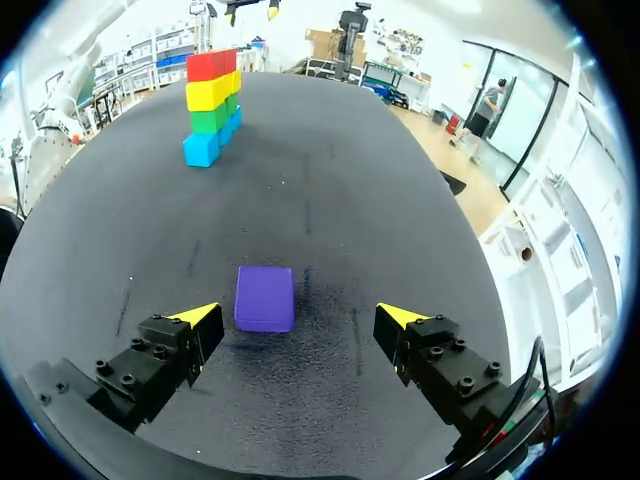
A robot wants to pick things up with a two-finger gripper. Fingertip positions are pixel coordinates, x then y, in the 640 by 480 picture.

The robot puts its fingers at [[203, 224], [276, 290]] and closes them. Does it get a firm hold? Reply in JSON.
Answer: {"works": false, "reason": "finger_hits_object"}

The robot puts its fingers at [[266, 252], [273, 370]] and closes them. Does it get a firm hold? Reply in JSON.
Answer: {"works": true}

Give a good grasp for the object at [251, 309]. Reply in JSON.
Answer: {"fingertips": [[222, 302], [310, 307]]}

